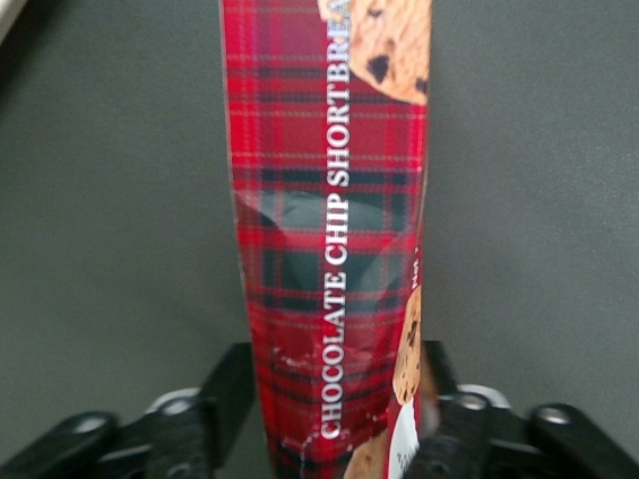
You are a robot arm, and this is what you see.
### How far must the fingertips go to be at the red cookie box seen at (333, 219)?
92 millimeters

